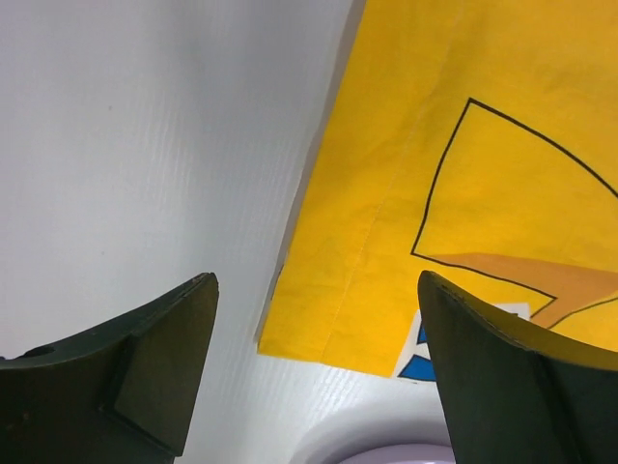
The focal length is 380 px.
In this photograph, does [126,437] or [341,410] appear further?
[341,410]

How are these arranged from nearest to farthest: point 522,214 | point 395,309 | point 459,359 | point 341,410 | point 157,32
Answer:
point 459,359, point 157,32, point 522,214, point 395,309, point 341,410

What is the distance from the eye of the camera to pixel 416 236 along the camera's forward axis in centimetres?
21.6

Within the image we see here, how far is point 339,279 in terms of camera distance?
23.0 cm

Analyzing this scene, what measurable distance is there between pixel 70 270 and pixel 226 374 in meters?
0.123

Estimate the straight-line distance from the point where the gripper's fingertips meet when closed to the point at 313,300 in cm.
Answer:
9.1

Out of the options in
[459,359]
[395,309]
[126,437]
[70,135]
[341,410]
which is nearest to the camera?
[126,437]

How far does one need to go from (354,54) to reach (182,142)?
0.094 metres

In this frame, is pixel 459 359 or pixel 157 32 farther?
pixel 157 32

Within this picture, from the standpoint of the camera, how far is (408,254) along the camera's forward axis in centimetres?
22.2

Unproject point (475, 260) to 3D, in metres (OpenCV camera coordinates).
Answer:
(0.097, 0.017, 0.225)

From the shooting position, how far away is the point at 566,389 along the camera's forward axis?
0.060m

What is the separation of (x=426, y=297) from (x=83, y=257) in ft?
0.643

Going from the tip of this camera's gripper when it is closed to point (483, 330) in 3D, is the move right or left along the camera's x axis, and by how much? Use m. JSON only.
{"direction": "right", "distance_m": 0.040}

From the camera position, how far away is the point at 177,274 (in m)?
0.227

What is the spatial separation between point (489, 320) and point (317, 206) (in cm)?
12.5

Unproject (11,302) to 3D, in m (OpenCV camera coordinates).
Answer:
(-0.192, 0.044, 0.236)

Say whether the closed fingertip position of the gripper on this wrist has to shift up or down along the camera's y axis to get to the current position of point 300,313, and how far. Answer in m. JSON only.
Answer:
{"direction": "down", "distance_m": 0.033}

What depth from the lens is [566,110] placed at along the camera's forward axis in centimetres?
18.4

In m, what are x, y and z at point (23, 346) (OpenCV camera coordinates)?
(-0.198, 0.078, 0.255)

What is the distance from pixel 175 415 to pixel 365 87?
0.504ft

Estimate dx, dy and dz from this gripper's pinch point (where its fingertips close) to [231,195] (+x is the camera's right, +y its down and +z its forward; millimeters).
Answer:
(-45, -39, 54)

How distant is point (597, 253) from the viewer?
0.734 feet

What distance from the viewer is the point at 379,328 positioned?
24.9cm

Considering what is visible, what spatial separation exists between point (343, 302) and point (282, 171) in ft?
0.305

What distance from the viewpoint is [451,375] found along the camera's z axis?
112 mm
